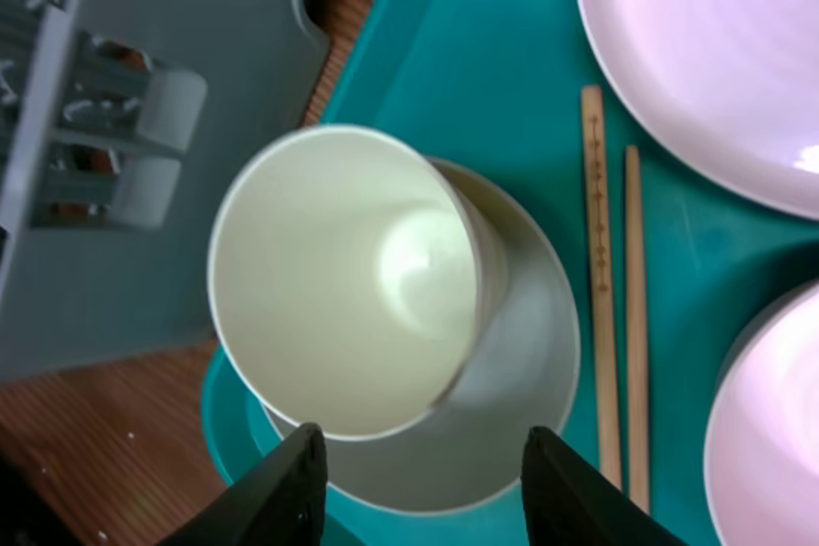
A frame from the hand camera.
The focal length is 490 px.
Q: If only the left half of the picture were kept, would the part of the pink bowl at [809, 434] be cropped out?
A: yes
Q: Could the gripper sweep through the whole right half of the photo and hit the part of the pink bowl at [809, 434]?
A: yes
